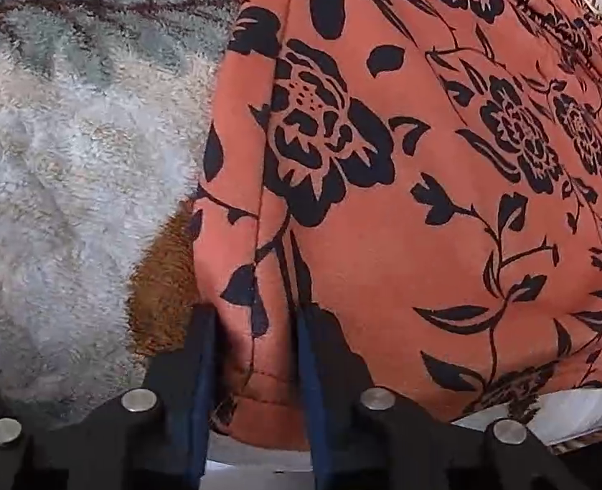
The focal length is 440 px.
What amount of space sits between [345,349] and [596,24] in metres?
0.586

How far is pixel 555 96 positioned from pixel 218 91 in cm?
26.1

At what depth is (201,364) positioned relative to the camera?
0.299ft

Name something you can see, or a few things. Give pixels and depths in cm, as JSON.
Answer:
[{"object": "garment", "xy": [433, 112], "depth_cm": 17.5}]

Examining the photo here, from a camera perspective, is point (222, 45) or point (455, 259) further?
point (455, 259)

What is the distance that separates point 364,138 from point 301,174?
32 millimetres

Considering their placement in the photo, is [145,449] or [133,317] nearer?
[145,449]

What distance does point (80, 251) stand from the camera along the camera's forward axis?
0.354ft

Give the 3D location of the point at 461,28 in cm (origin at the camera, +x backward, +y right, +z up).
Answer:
(-22.3, 9.8, 12.3)

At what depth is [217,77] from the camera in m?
0.134

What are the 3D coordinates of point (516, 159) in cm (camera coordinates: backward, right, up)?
(-20.2, 11.0, 4.1)

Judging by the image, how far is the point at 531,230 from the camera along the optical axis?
0.624 ft

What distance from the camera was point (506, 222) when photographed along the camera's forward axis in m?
0.181

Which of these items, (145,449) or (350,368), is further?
(350,368)

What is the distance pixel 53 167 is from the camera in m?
0.106

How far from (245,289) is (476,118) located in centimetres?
14.8

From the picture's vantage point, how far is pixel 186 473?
0.066 m

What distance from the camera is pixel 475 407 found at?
0.149 m
